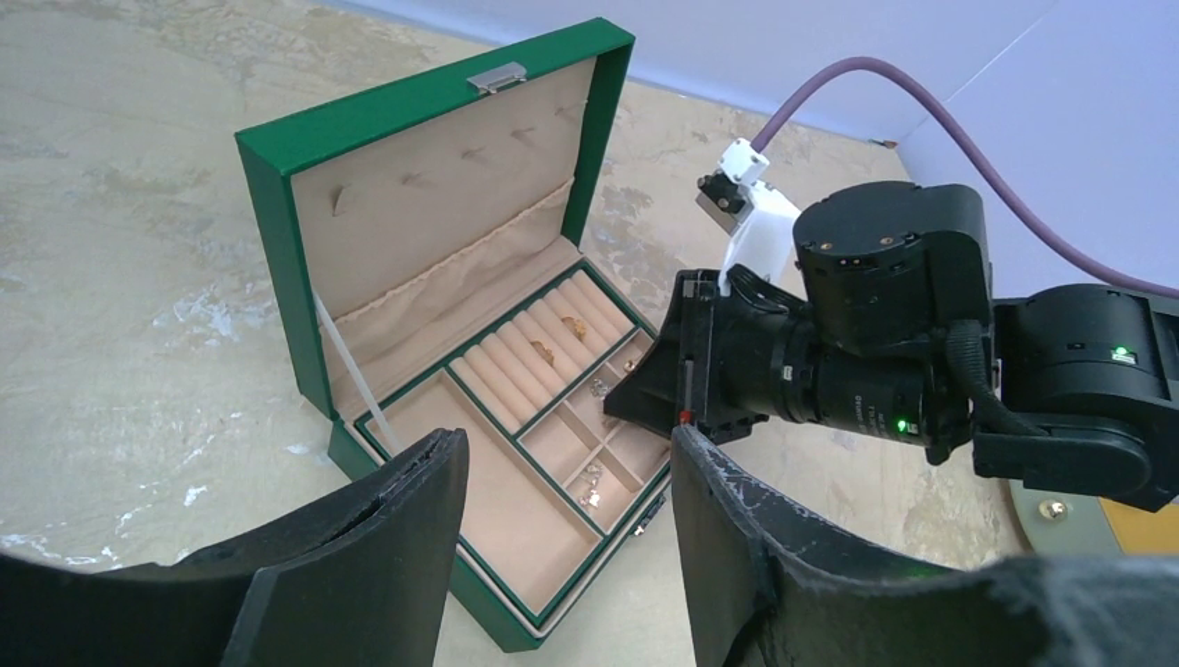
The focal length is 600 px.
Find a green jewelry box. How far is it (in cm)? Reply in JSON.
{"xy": [423, 181], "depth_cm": 30.0}
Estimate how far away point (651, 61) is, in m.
0.740
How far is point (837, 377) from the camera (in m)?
0.280
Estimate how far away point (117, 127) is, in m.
0.422
